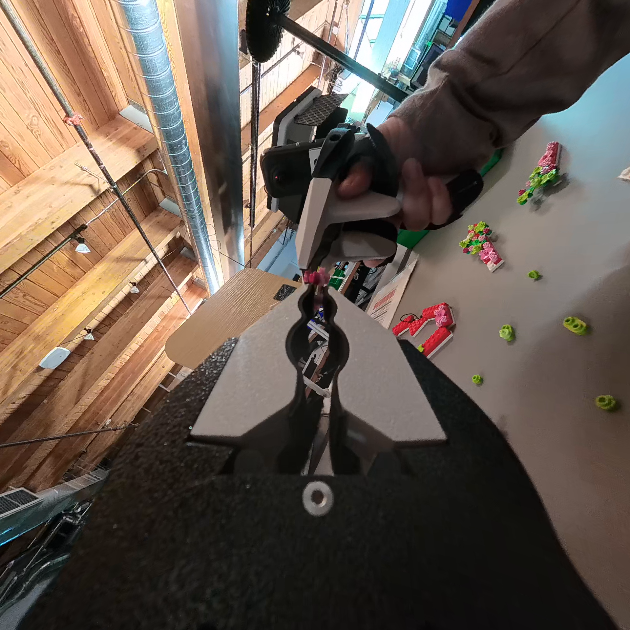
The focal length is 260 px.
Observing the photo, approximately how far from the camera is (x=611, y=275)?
0.557 ft

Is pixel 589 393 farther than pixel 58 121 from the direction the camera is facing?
No

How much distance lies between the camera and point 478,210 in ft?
1.384

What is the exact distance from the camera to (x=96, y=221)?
116.39 inches

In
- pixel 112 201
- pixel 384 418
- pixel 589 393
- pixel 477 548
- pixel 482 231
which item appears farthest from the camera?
pixel 112 201

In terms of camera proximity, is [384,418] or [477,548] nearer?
[477,548]

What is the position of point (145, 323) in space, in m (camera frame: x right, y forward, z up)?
(-2.774, 4.334, -0.143)

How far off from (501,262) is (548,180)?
9.0 centimetres

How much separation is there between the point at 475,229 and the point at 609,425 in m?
0.286

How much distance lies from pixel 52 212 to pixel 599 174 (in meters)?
3.096

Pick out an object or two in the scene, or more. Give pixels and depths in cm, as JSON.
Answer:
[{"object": "grey table", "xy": [545, 443], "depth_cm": 15.2}]

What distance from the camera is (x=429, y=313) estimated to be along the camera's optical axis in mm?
359

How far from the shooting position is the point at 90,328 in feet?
11.860

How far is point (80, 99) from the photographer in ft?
7.213

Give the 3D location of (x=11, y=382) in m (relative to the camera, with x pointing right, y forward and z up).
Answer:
(-3.097, 2.701, -0.689)

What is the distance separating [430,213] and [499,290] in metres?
0.127

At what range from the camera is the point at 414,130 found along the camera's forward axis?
0.635ft

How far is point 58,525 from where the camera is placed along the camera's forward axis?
15.138ft
